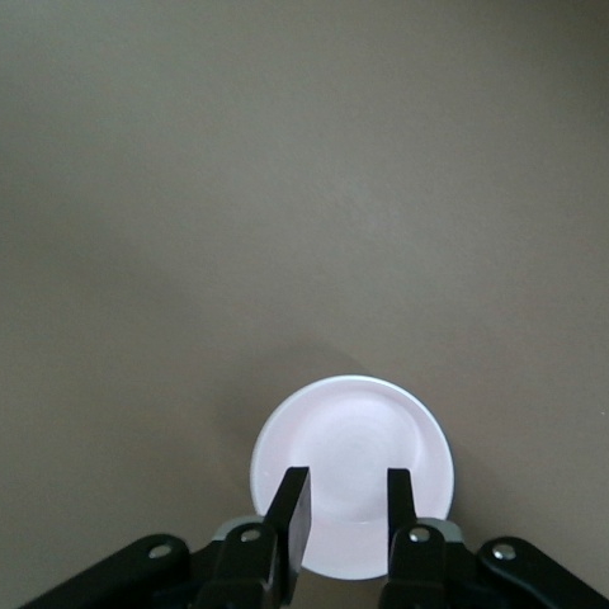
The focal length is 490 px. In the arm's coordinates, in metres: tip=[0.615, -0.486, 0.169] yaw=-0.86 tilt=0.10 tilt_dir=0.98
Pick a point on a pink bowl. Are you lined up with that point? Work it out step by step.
Pink bowl: pixel (349, 425)
Spot straight below the gripper: (370, 405)
Offset right in the image ≈ -0.014 m
Offset up in the image ≈ -0.015 m
Image right, in the arm's axes = (cos(yaw), sin(yaw)) = (cos(-0.86), sin(-0.86)) = (0.652, -0.758)
Image up, in the arm's axes = (-sin(yaw), cos(yaw)) = (0.758, 0.652)
Move = offset right * image right + offset up * image up = -0.014 * (0.652, -0.758) + (-0.015) * (0.758, 0.652) = (-0.020, 0.001) m
Goal = tip + move = (0.615, -0.486) + (-0.020, 0.001) = (0.595, -0.485) m
Distance to move = sqrt((-0.020)^2 + 0.001^2) = 0.02002 m
Lined up (within 0.02 m)? 0.02002 >= 0.02, so no
